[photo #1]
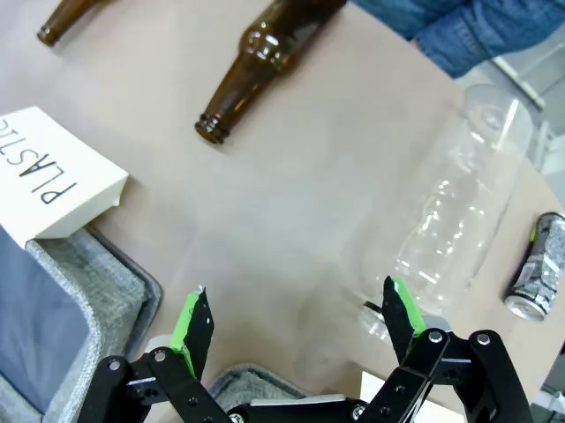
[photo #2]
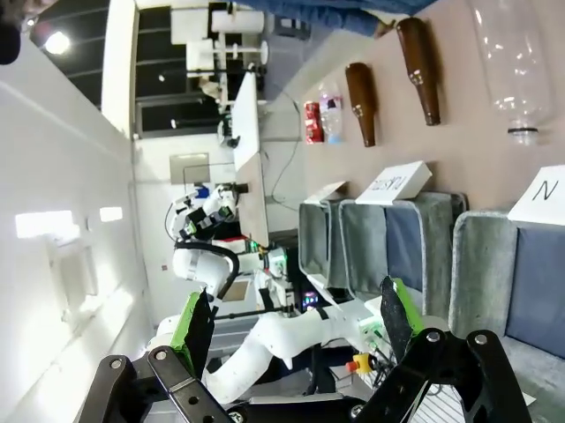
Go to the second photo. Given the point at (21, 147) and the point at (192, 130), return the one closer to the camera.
the point at (21, 147)
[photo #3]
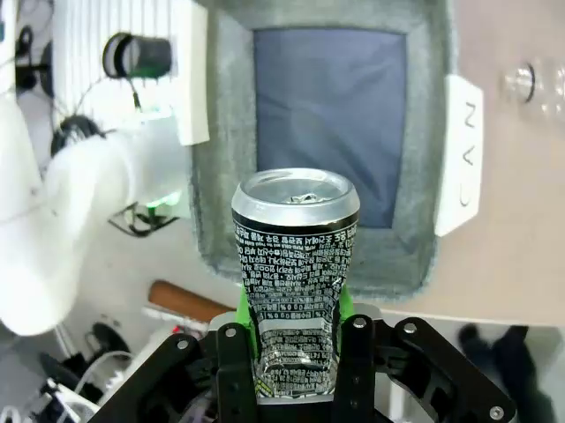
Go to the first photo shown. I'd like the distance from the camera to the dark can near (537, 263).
249 mm
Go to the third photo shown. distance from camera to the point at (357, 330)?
103 mm
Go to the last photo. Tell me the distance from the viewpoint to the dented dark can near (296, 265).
105 mm
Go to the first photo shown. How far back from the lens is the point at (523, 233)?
284 mm
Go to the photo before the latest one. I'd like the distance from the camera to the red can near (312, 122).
951 mm
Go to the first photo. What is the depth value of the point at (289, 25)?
223 mm
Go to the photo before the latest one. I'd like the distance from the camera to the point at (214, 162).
5723 mm
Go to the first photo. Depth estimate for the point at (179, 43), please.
259 mm
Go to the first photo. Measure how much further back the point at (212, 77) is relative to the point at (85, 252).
69 mm
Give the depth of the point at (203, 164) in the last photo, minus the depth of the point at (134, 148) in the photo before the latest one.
-4983 mm
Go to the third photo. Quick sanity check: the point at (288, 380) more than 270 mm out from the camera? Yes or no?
no
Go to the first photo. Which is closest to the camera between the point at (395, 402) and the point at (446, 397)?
the point at (395, 402)
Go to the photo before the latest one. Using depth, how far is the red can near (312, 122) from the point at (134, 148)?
5212 mm
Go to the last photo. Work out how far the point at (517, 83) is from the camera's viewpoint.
256 mm
